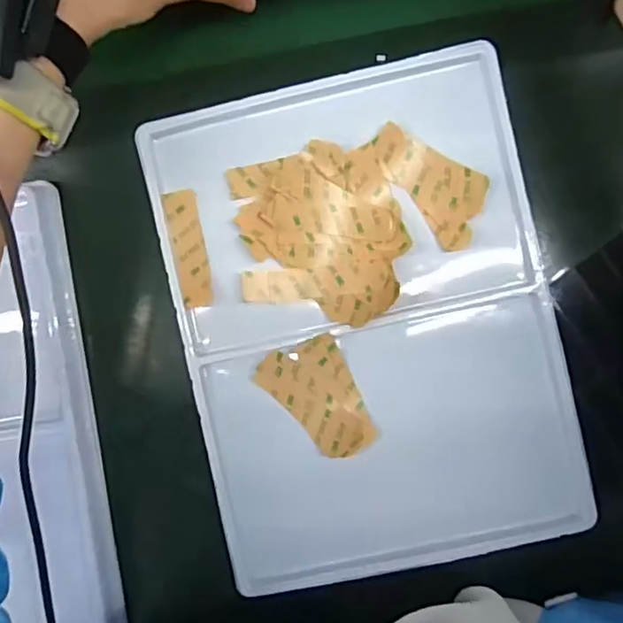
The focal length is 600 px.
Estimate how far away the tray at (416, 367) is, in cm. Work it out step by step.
Opposite edges: (312, 83), (420, 567)
True span: about 32.9 cm
Apparent span = sqrt((420 - 312)^2 + (567 - 83)^2) = 496 px
Distance from the camera = focal length * true span / apparent span = 600 * 32.9 / 496 = 39.8 cm
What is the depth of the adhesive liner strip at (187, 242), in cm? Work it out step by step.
Opposite edges: (177, 190), (201, 307)
True span: about 8.0 cm
Apparent span = sqrt((201 - 177)^2 + (307 - 190)^2) = 119 px
Distance from the camera = focal length * true span / apparent span = 600 * 8.0 / 119 = 40.3 cm
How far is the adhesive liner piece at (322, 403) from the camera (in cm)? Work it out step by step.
Opposite edges: (290, 348), (345, 457)
True span: about 8.0 cm
Apparent span = sqrt((345 - 290)^2 + (457 - 348)^2) = 122 px
Distance from the camera = focal length * true span / apparent span = 600 * 8.0 / 122 = 39.3 cm
